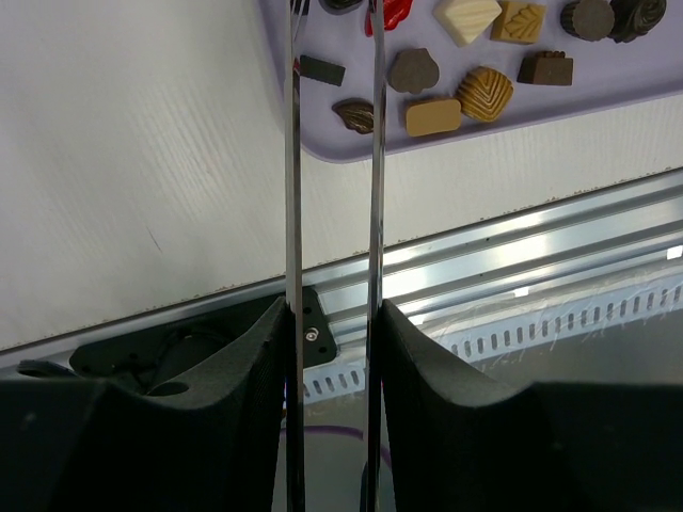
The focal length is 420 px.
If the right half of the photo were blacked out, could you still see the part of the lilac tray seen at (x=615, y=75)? no
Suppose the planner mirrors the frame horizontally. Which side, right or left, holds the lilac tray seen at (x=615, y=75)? left
